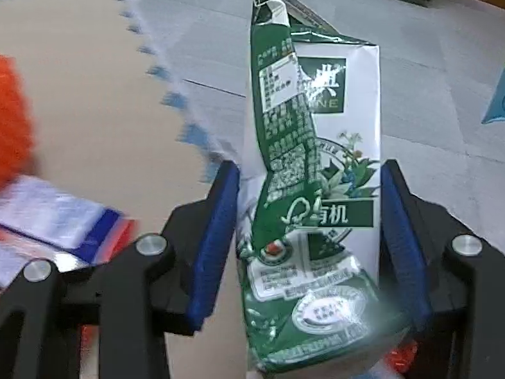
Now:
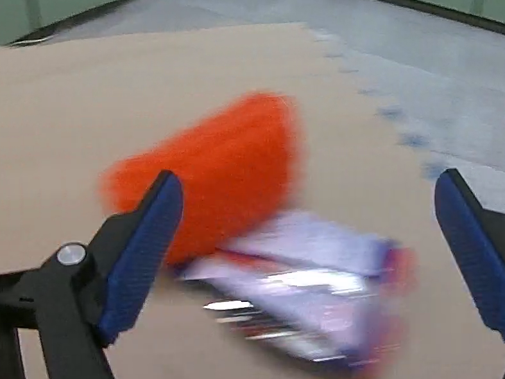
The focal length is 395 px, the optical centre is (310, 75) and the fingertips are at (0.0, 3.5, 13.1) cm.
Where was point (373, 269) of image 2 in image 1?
[76, 242]
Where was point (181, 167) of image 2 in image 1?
out of view
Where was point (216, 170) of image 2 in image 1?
out of view
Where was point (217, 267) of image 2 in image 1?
out of view
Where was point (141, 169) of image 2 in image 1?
out of view
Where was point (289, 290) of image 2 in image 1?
[4, 257]
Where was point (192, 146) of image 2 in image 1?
out of view
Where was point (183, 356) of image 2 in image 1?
out of view
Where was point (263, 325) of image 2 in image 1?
out of view
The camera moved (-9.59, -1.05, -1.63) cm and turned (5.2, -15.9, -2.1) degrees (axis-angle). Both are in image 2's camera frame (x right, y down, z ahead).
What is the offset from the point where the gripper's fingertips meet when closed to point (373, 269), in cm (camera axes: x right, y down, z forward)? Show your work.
Match in image 1: (76, 242)
Lens distortion: too large to triangulate
Depth ≈ 18.5 cm
Right of the camera ≈ 3.2 cm
Down from the camera ≈ 10.0 cm
Offset = (right, down, depth) − fingertips = (3.2, 10.0, 18.5) − (0.0, 3.5, 13.1) = (3.2, 6.5, 5.4) cm
Would closing now pinch that exact spot? no
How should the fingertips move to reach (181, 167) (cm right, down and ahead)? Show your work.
Match in image 1: out of view, so can't triangulate
Depth ≈ 17.3 cm
Right of the camera ≈ -6.0 cm
Down from the camera ≈ 4.2 cm
Offset = (right, down, depth) − fingertips = (-6.0, 4.2, 17.3) − (0.0, 3.5, 13.1) = (-6.0, 0.7, 4.2) cm
Would closing now pinch that exact spot? no
